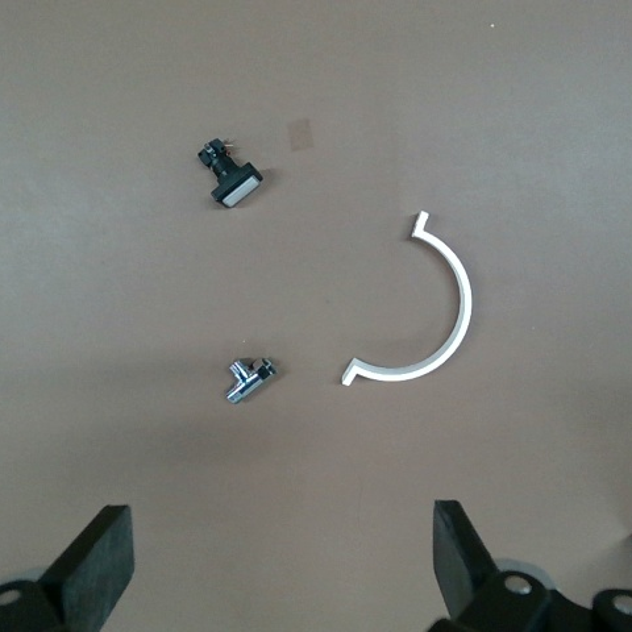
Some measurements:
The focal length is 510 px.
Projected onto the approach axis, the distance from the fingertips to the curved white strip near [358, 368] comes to 373 mm.
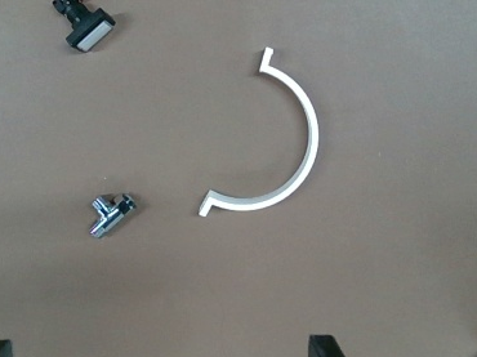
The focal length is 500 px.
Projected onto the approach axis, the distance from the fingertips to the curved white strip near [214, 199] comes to 388 mm.
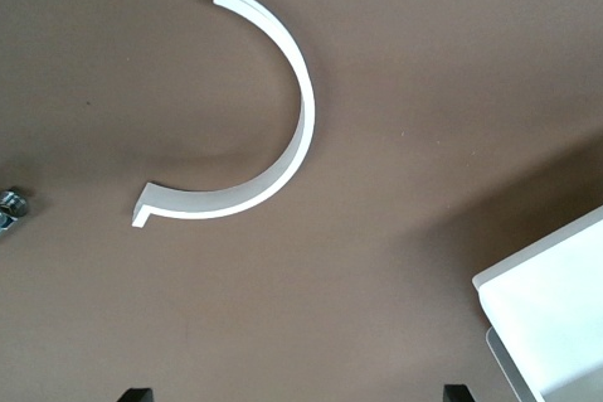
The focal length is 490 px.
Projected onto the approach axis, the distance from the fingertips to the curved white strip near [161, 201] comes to 194 mm.
